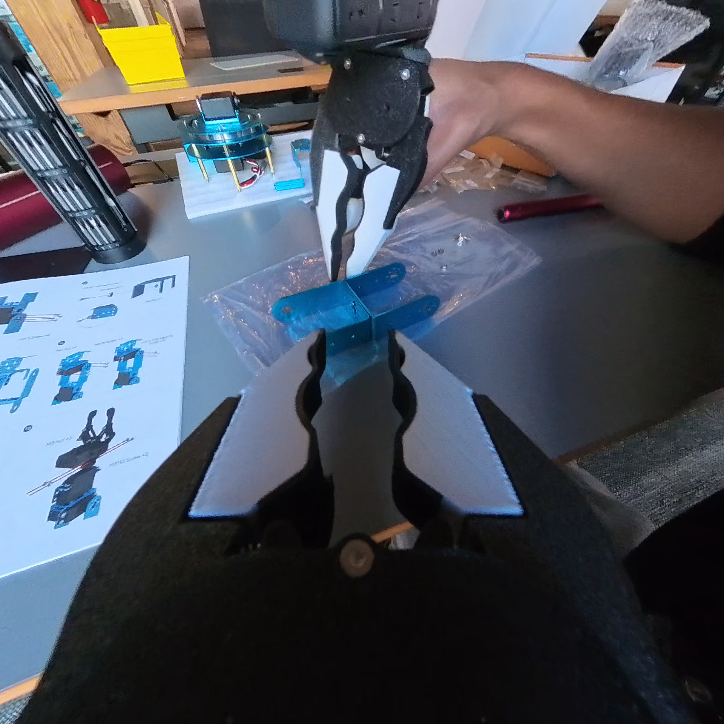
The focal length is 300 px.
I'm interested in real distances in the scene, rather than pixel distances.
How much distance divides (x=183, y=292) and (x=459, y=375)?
0.273 m

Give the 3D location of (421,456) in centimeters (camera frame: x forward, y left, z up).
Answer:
(7.4, -1.5, -2.3)

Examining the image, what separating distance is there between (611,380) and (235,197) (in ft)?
1.588

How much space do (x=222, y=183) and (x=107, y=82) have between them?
1206 millimetres

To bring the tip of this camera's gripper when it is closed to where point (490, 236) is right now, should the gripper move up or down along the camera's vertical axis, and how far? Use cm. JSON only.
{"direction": "up", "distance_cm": 12.6}

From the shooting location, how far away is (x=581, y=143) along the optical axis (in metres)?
0.258

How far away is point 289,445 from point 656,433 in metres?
1.363

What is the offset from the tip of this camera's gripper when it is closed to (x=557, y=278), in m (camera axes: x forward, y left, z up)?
(0.139, -0.188, 0.066)

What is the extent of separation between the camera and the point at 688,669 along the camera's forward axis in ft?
0.468

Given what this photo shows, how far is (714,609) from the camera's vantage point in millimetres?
151

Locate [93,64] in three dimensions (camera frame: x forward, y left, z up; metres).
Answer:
(1.706, 1.507, 1.672)

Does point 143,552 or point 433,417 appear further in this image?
point 433,417

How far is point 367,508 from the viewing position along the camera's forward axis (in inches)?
6.72

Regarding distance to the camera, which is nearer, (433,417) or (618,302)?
(433,417)

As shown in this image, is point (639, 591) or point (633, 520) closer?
point (639, 591)

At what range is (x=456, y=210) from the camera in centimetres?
38.7

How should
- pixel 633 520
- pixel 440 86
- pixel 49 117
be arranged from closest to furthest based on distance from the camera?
1. pixel 440 86
2. pixel 49 117
3. pixel 633 520

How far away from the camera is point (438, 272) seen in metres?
0.306

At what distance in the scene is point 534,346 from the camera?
9.42 inches

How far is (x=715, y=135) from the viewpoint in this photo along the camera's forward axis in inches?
9.14

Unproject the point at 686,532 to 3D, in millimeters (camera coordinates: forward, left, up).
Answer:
(193, -206, -109)

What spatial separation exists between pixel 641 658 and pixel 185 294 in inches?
13.88

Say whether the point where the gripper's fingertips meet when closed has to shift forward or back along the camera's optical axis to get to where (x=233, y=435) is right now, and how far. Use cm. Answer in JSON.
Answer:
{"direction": "back", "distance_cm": 7.3}

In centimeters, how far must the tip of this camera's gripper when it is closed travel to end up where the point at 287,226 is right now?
29.0

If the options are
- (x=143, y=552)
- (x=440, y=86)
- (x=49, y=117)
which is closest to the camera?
(x=143, y=552)

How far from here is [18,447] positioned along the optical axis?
0.200 meters

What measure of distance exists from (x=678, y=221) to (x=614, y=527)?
1.014ft
